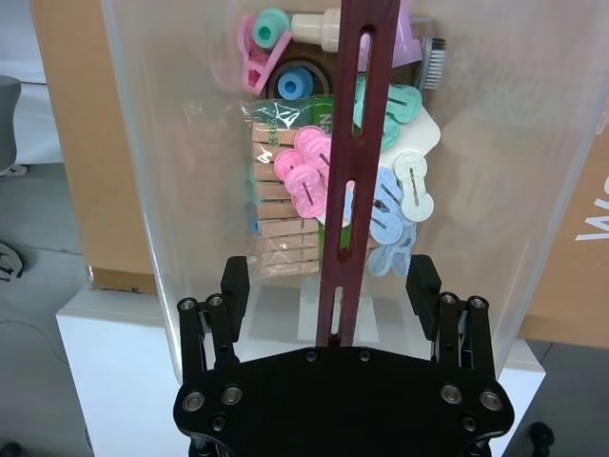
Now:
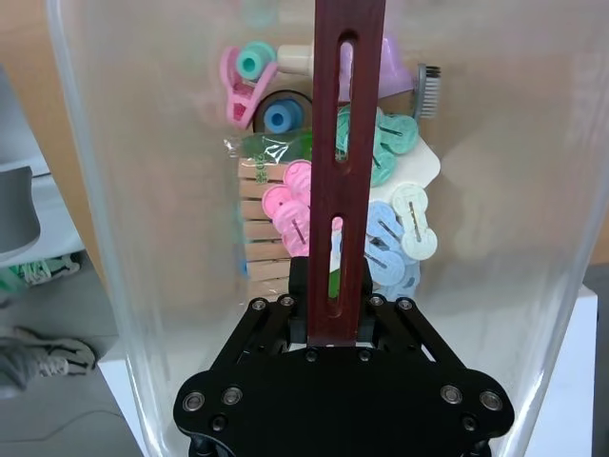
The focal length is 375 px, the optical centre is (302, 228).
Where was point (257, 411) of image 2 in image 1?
on the gripper
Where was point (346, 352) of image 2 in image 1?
on the gripper
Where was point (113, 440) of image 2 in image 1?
[24, 350]
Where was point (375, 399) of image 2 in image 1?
on the gripper
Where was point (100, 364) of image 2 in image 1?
[59, 317]
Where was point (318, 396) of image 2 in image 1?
on the gripper
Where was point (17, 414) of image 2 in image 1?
out of view
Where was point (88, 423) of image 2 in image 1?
[0, 328]
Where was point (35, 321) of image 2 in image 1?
out of view
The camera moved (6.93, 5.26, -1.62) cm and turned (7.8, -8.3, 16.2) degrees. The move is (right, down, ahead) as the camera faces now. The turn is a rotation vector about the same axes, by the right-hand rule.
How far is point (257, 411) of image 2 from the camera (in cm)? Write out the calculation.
Same point in image 1: it moves with the camera, so can't triangulate
Depth ≈ 10.4 cm
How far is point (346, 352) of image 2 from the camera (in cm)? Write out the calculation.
Same point in image 1: it moves with the camera, so can't triangulate
Depth ≈ 12.3 cm
